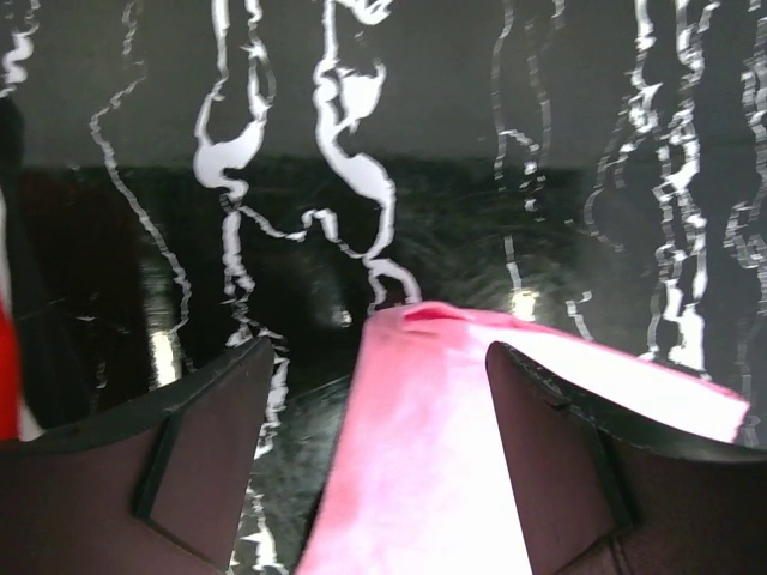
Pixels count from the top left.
The straight-line distance between the gripper tips and the pink cloth at <420, 496> is 6.9 cm.
